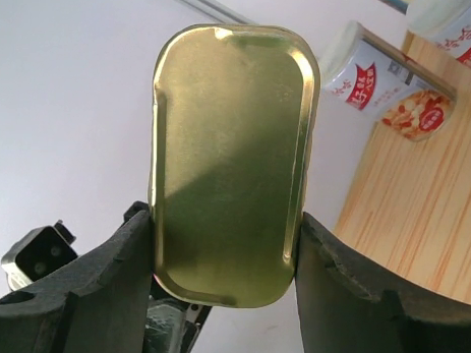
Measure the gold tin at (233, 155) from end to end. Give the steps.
Real size ≈ 9.1 cm
Endpoints: (228, 306), (238, 25)
Size in pixels = √((238 − 228)² + (306 − 25)²) = 281 px
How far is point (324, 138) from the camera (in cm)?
96.6
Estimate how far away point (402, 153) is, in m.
0.408
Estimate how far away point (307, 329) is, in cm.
12.3
